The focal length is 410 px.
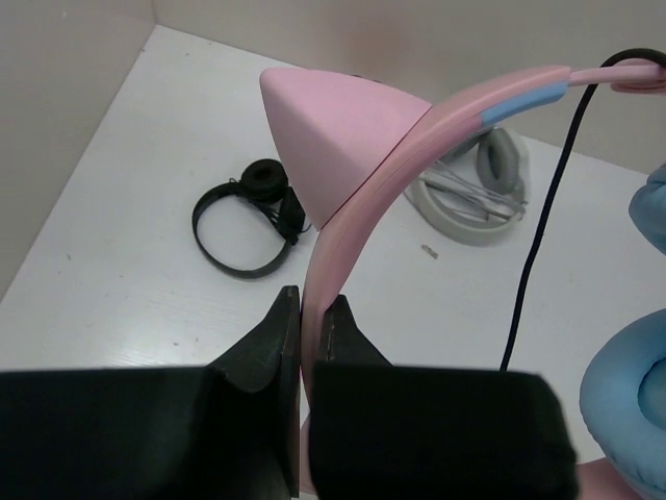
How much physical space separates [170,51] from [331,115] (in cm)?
72.2

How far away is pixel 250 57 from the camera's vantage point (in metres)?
0.734

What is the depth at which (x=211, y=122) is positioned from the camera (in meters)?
0.661

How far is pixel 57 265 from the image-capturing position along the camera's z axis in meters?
0.521

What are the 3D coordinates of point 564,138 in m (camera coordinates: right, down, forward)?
(0.453, -0.226, 0.792)

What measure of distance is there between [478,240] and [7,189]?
0.651 m

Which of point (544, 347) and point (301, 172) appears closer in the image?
point (301, 172)

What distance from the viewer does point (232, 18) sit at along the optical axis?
0.688 meters

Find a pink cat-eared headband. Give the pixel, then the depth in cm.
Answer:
(343, 156), 11.1 cm

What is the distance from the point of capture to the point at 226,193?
0.604 meters

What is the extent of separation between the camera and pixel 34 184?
0.501m

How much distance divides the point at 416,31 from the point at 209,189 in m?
0.414

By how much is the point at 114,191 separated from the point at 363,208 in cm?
56.9

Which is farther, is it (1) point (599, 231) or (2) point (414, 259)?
(1) point (599, 231)

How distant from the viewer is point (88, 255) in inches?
21.06

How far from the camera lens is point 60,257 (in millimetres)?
526

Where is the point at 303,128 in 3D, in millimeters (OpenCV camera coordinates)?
(-8, -35, 116)

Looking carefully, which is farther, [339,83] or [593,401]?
[593,401]
